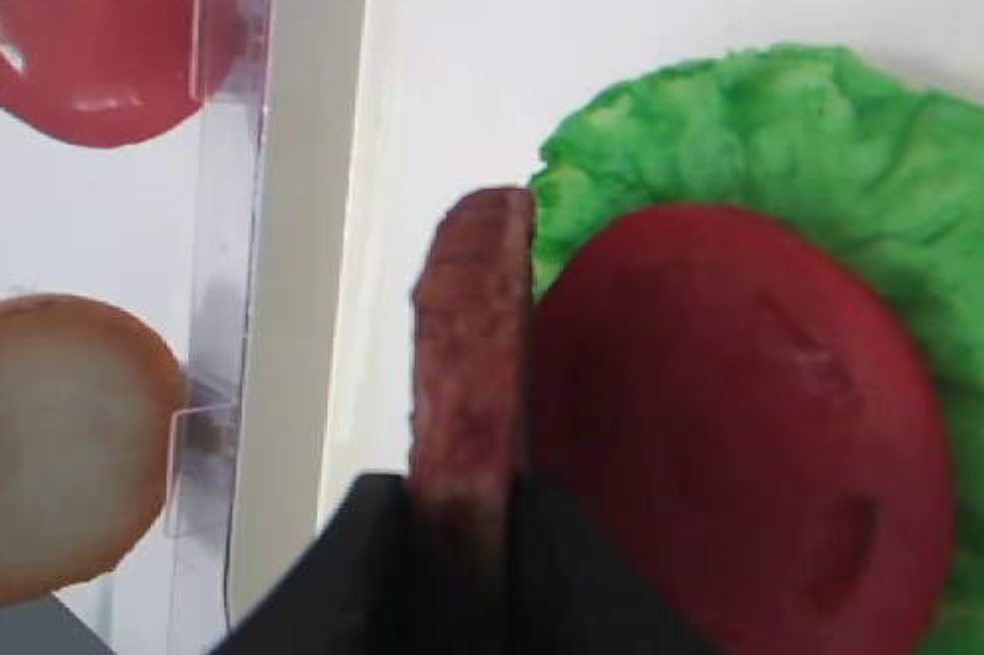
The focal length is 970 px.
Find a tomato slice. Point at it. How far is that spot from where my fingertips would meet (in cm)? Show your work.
Where the fingertips would meet: at (454, 537), depth ≈ 12.2 cm
Tomato slice: at (731, 451), depth ≈ 15.6 cm
Ahead = object depth − fingertip depth = 15.6 − 12.2 = 3.4 cm
Right of the fingertips ≈ 4.4 cm
Down from the fingertips ≈ -0.7 cm
Distance = √(ahead² + right² + down²) = √(3.4² + 4.4² + (-0.7)²) = 5.6 cm
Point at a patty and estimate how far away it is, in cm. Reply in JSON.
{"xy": [473, 350], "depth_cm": 11.1}
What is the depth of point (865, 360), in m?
0.142
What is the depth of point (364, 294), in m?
0.267
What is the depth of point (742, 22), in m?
0.183
